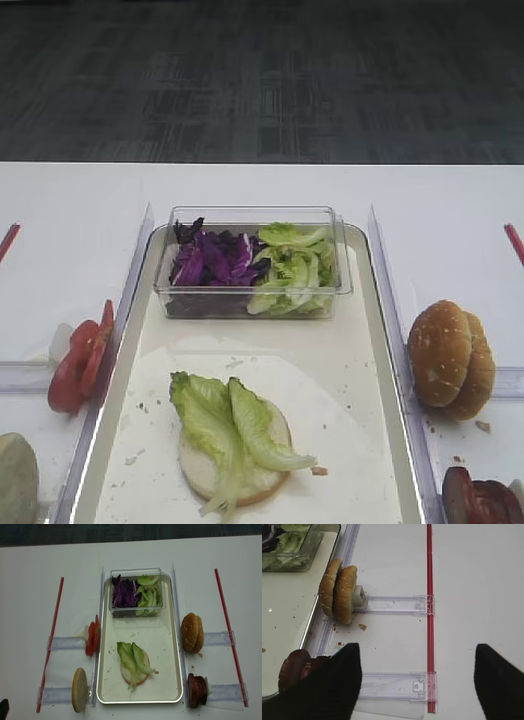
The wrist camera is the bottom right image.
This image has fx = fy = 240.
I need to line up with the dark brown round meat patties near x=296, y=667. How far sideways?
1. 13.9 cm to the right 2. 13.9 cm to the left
2
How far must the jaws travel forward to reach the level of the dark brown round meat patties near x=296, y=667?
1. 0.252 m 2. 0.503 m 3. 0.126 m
3
